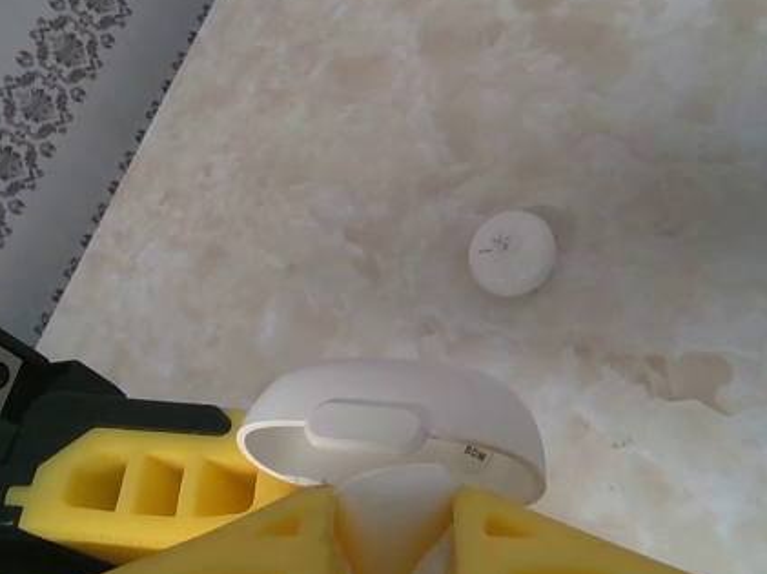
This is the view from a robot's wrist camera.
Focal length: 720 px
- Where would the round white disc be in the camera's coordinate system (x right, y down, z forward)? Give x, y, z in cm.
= (6.5, -0.2, 39.2)
